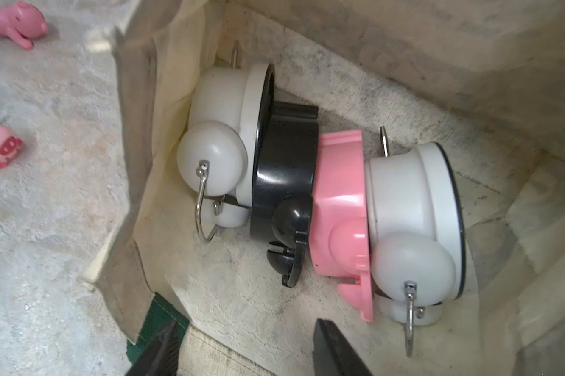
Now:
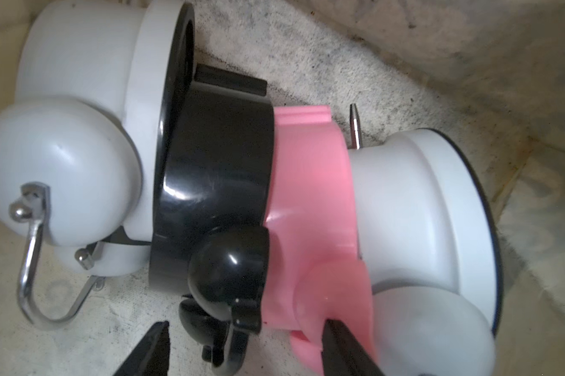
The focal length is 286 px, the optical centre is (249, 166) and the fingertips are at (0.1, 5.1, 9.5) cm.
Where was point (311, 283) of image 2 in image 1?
[337, 233]
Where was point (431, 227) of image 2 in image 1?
[420, 203]
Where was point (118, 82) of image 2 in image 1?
[236, 113]
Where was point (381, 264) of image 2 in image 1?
[392, 223]
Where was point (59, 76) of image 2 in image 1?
[209, 111]
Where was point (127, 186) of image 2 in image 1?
[241, 164]
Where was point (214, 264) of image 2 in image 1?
[286, 215]
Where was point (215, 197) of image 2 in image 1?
[284, 181]
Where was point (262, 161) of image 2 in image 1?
[309, 163]
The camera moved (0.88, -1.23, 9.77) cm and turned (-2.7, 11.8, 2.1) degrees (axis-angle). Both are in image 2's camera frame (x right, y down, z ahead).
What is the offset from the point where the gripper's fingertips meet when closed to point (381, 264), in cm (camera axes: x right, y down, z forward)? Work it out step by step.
Same point in image 1: (392, 223)
Lens distortion: small
Without the rotation = (392, 223) rotated by (2.7, -11.8, -2.1) degrees = (325, 202)
Disparity in y = 202 - 264 = -62 px
Pixels from centre = 202 - 166 = 36 px
Depth = (focal length * move down - pixels from centre * move ahead) / disparity = (286 * (-1.23) - 36 * 9.77) / (-62) = (-351.78 - 351.72) / (-62) = -703.5 / (-62) = 11.3 cm
Right of the camera ~ 5.3 cm
Down from the camera ~ 3.6 cm
From the fingertips = (right, down, depth) - fingertips = (5.3, 3.6, 11.3) - (0.1, 5.1, 9.5) = (5.2, -1.5, 1.8) cm
Between the fingers? no
